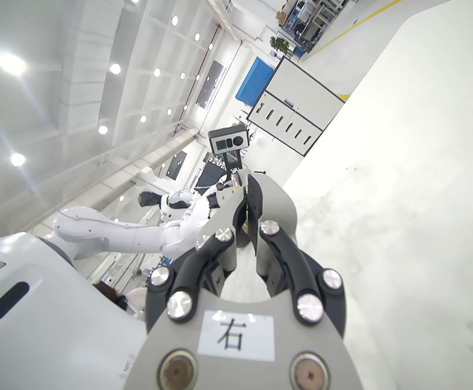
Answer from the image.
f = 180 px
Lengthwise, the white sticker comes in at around 0.022 m.
